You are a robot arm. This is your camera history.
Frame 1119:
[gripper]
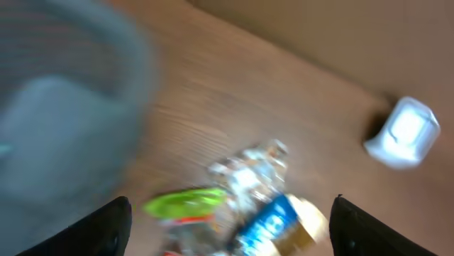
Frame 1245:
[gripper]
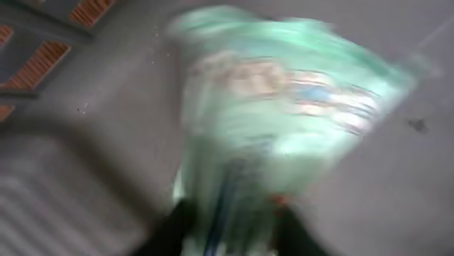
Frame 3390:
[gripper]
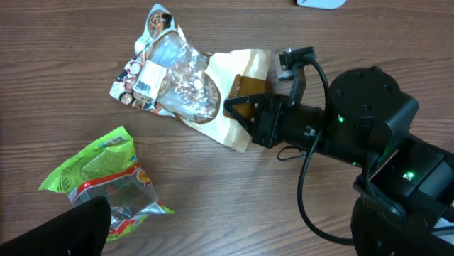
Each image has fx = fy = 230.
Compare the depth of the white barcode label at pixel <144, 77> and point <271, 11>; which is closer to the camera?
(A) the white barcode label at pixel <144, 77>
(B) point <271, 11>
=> (A) the white barcode label at pixel <144, 77>
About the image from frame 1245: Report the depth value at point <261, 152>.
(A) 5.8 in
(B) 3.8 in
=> (B) 3.8 in
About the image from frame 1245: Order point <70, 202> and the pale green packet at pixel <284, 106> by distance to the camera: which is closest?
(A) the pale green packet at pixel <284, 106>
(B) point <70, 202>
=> (A) the pale green packet at pixel <284, 106>
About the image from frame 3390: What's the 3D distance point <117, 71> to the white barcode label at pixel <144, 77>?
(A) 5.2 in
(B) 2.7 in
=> (B) 2.7 in
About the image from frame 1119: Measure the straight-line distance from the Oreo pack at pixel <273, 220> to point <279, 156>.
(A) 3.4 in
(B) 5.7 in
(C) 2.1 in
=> (B) 5.7 in
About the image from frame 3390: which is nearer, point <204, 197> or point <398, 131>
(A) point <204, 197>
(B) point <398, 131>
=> (B) point <398, 131>
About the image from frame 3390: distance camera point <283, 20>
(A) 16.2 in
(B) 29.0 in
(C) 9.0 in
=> (A) 16.2 in
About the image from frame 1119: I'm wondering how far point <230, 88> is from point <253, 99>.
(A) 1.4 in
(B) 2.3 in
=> (B) 2.3 in
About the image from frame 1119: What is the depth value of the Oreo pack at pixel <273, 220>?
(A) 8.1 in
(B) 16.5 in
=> (B) 16.5 in
